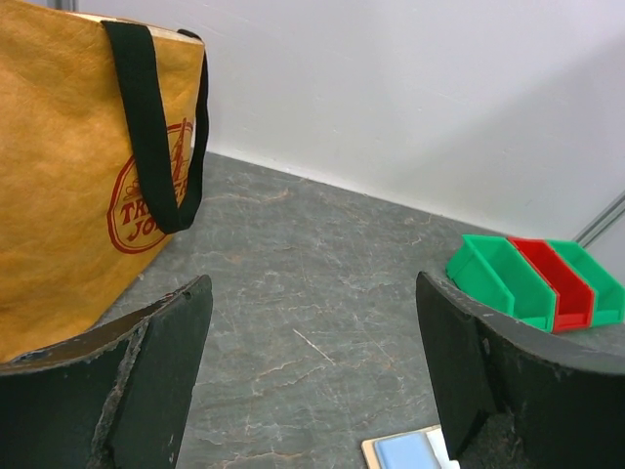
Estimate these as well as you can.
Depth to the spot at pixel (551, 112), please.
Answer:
0.767 m
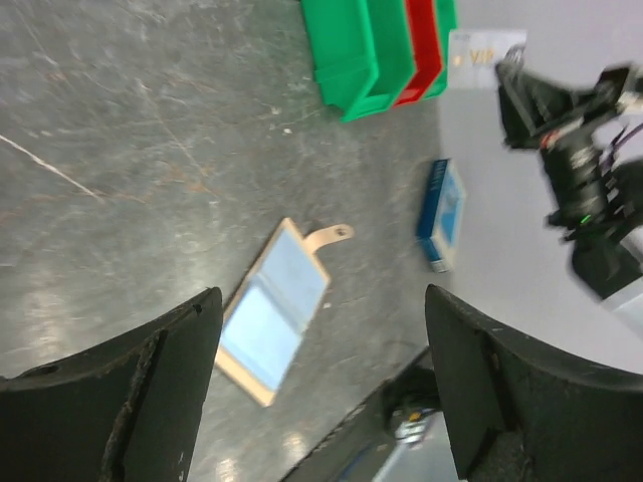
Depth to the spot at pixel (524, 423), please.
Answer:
0.074 m
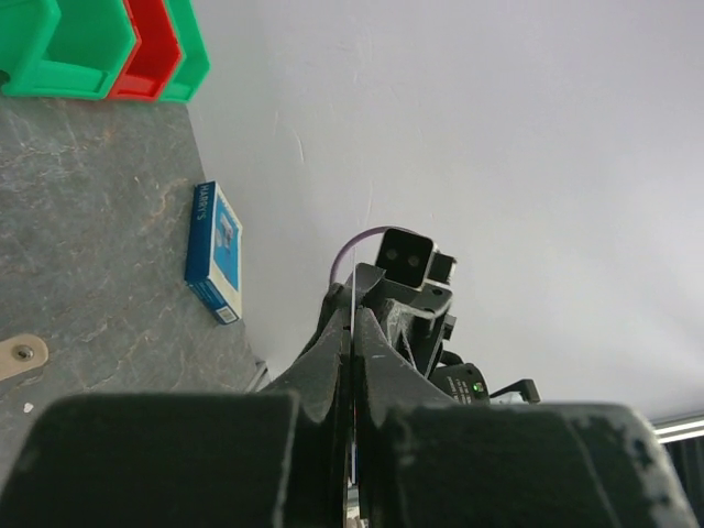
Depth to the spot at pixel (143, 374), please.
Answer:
0.421 m
